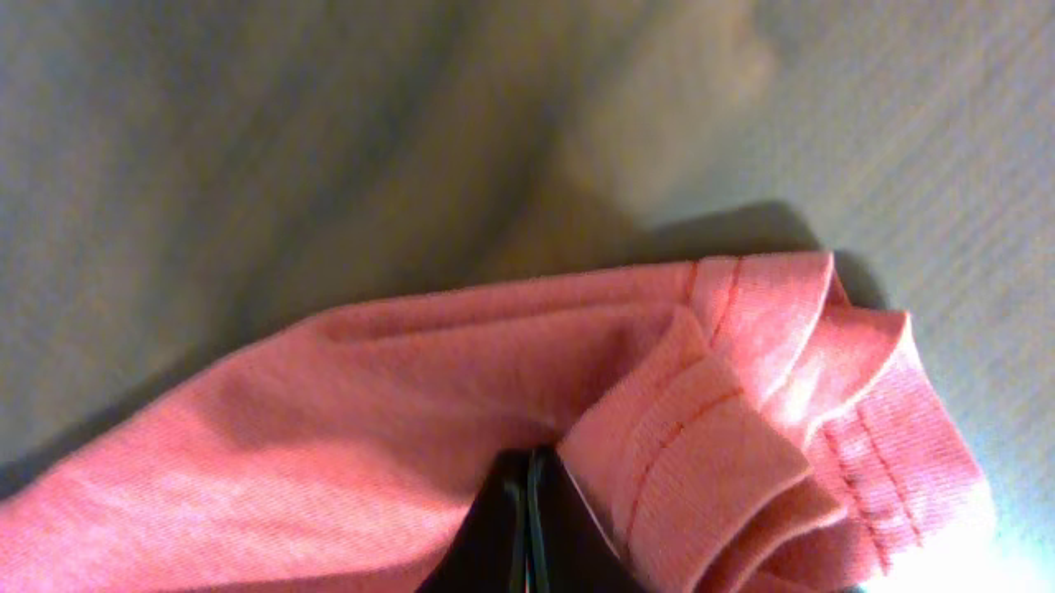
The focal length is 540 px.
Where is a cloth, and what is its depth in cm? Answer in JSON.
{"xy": [731, 397], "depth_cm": 7.8}
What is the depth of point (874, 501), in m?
0.087
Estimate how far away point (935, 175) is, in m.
0.083
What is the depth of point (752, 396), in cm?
8.5
